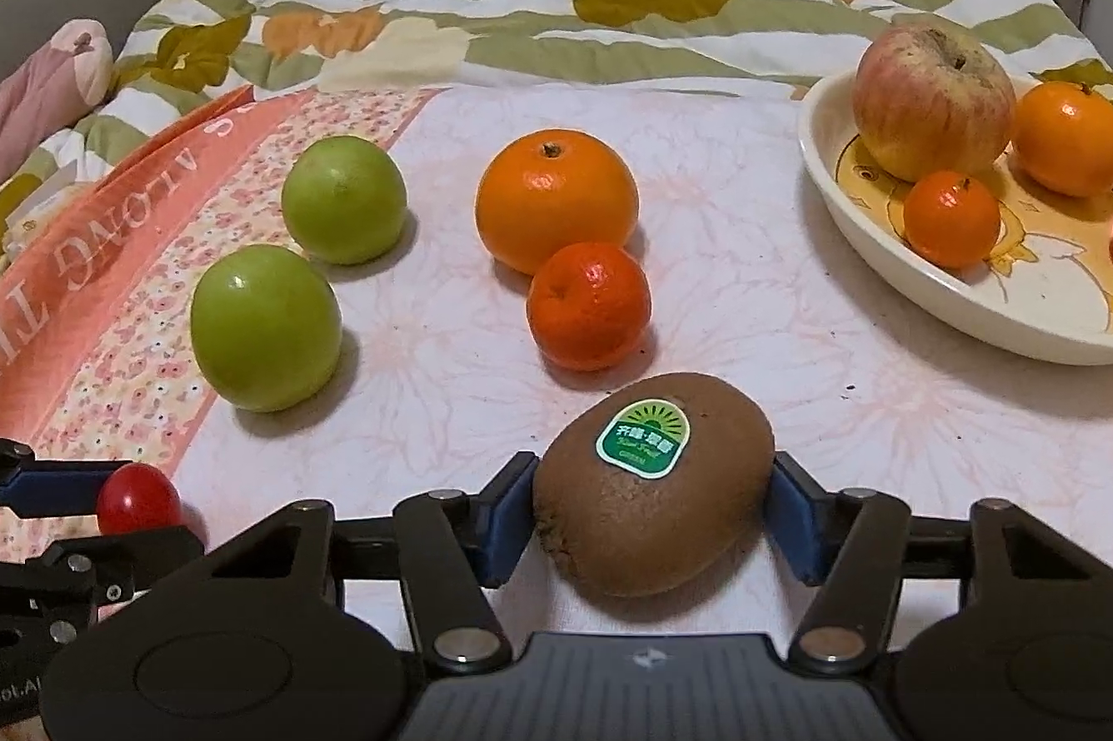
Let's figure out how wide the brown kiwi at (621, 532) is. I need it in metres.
0.054 metres
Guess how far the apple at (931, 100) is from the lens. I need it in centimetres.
20.6 centimetres
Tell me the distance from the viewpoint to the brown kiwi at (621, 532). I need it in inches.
4.5 inches
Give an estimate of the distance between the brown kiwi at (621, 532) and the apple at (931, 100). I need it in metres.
0.190 metres
